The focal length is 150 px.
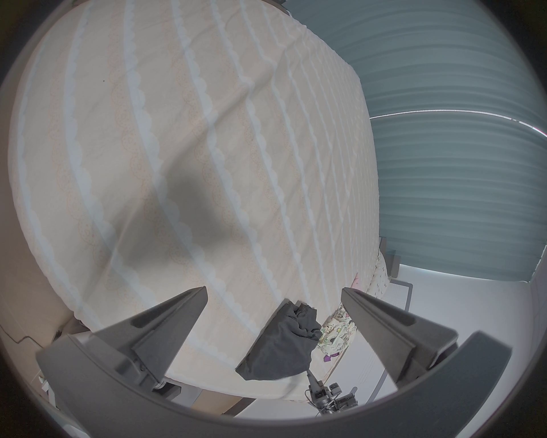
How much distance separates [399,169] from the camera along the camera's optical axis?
1.07 m

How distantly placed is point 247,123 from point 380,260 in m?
1.59

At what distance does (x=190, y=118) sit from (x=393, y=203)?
1.76m

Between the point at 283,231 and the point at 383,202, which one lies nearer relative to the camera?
the point at 283,231

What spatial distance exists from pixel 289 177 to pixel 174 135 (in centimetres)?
18.5

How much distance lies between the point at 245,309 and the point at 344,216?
406mm

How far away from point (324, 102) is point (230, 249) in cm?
43.3

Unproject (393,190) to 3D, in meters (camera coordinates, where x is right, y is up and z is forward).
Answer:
(1.193, 0.287, 1.198)

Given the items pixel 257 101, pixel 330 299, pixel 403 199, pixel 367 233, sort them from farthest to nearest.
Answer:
pixel 403 199 → pixel 367 233 → pixel 330 299 → pixel 257 101

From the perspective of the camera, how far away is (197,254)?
0.16 metres

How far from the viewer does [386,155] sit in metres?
1.09

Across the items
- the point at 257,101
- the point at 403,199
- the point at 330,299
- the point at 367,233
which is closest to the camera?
the point at 257,101

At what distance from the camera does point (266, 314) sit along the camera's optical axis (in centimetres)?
25.1

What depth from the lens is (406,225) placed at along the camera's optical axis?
1.27 metres

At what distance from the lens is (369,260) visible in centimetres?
94.0

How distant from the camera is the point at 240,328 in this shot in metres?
0.21

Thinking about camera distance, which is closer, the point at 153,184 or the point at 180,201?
the point at 153,184

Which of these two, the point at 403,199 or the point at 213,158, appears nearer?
the point at 213,158

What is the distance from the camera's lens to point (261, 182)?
0.21 m

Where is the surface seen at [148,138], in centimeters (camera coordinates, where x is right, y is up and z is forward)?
(-12.1, 7.9, 10.7)

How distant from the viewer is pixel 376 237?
1.09 m

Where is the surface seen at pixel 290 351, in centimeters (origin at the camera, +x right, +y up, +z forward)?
(3.9, -28.4, 25.1)

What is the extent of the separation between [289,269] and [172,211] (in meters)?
0.23
